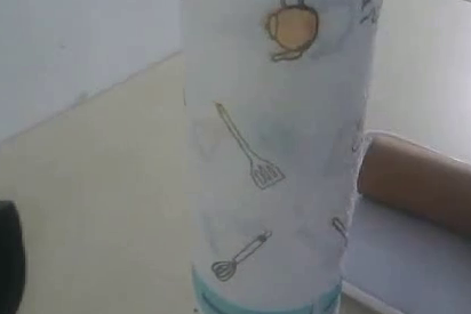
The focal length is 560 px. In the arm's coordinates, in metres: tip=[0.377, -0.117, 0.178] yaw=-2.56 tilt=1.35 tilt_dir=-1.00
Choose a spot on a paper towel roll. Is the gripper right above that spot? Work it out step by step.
Paper towel roll: pixel (278, 149)
Where the gripper would land: below the picture
Gap right in the picture: about 0.010 m
Gap up in the picture: about 0.088 m
Picture right, in the arm's axes = (cos(yaw), sin(yaw)) = (cos(-2.56), sin(-2.56)) = (-0.836, -0.549)
Picture up, in the arm's axes = (-sin(yaw), cos(yaw)) = (0.549, -0.836)
Move = gap right * picture right + gap up * picture up = 0.010 * (-0.836, -0.549) + 0.088 * (0.549, -0.836) = (0.040, -0.079) m
New position = tip + move = (0.377, -0.117) + (0.040, -0.079) = (0.417, -0.196) m
Length of the move = sqrt(0.040^2 + (-0.079)^2) = 0.089 m
Lined up (within 0.02 m)? 0.089 >= 0.02, so no
